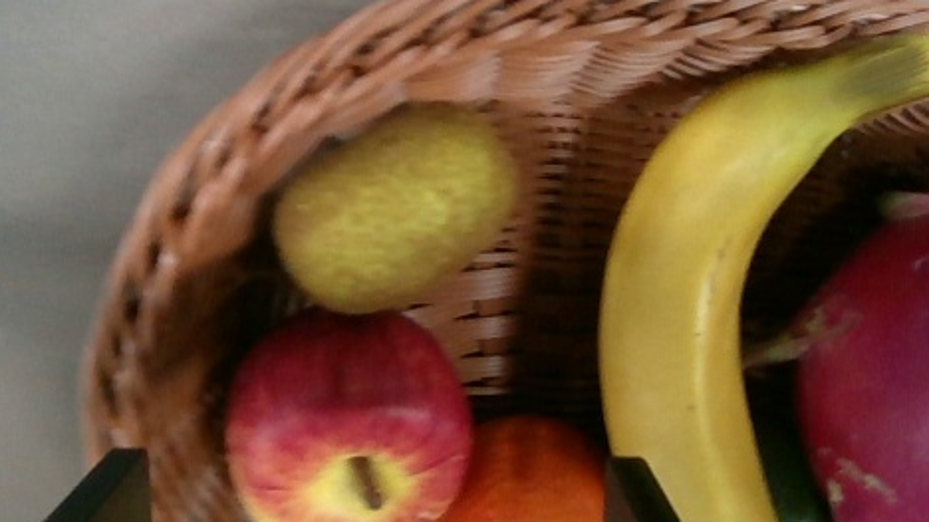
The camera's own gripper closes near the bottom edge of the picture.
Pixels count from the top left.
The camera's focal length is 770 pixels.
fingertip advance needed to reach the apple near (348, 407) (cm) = 4
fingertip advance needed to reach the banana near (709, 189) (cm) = 5
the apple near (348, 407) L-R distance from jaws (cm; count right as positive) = -1
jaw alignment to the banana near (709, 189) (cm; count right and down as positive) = 9, -6
